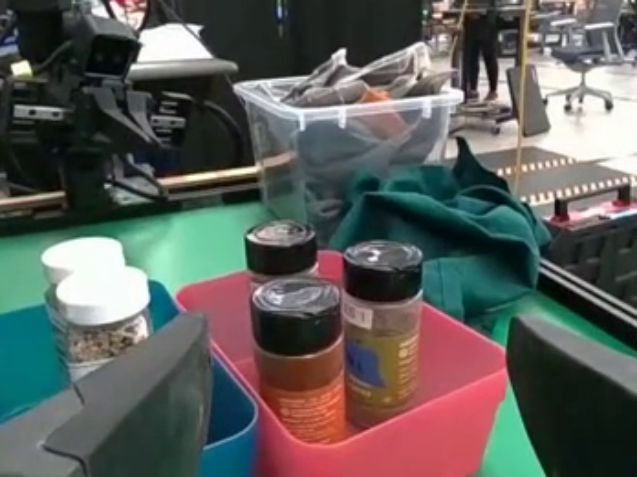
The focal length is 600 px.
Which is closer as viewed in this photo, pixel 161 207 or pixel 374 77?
pixel 374 77

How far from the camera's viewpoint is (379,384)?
1.130 feet

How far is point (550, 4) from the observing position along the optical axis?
497.5 centimetres

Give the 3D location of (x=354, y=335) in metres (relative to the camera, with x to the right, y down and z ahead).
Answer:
(0.020, 0.055, 0.338)

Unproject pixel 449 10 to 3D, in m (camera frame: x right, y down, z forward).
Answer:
(1.046, -1.836, 4.753)

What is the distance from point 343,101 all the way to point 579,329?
340mm

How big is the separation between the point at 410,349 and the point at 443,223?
0.183 meters

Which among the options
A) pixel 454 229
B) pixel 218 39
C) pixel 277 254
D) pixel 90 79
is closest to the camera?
pixel 277 254

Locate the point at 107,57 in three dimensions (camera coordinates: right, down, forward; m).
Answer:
(-0.197, -0.169, 0.545)

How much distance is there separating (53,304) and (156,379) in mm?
266

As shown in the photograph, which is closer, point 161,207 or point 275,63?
point 161,207

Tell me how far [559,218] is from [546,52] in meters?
3.356

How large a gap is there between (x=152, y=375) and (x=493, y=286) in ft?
1.398

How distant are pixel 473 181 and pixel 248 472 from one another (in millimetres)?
436

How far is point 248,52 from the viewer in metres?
2.609

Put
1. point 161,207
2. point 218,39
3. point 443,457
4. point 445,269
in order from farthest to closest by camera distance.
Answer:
point 218,39 > point 161,207 > point 445,269 > point 443,457

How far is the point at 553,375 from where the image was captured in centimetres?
9.0

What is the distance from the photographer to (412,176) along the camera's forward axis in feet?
1.957

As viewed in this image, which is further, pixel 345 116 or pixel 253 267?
pixel 345 116

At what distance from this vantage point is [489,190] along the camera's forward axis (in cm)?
59.2

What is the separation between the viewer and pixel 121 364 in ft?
0.271

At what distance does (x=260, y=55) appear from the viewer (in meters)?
2.651

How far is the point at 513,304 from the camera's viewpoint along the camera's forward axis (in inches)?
19.35
